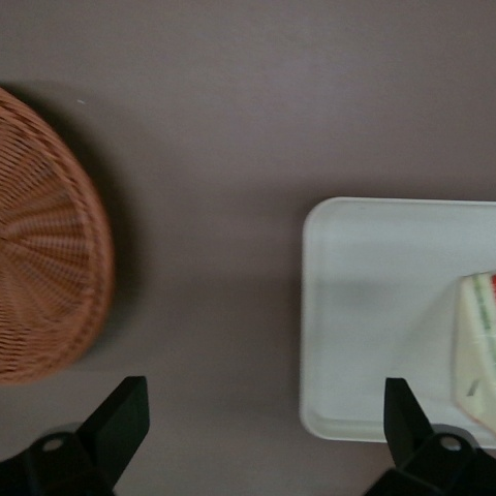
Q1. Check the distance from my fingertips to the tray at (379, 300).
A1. about 24.7 centimetres

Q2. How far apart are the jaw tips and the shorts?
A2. I can't spot any shorts.

